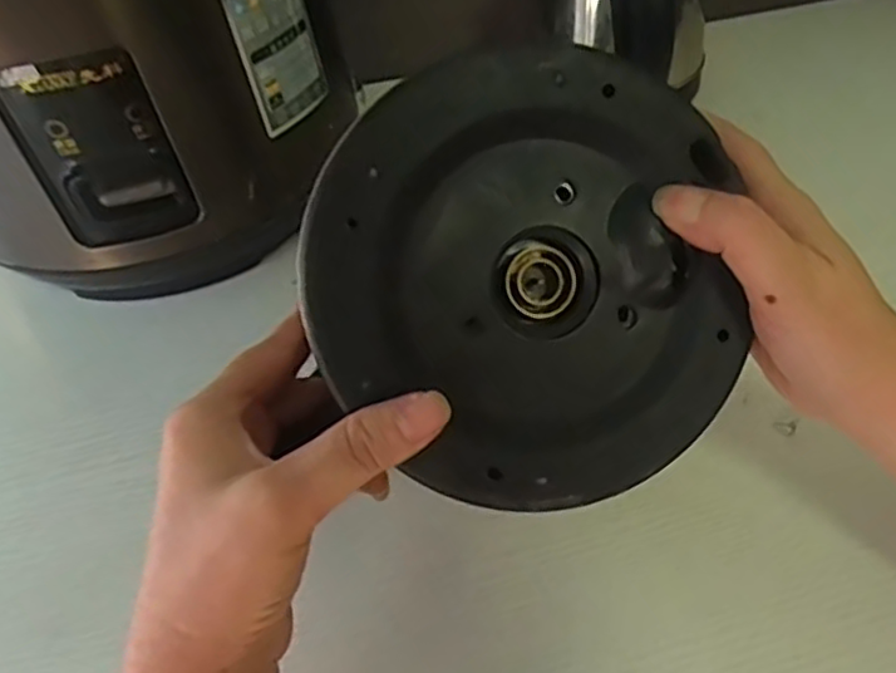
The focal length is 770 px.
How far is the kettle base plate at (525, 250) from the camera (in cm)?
25.3
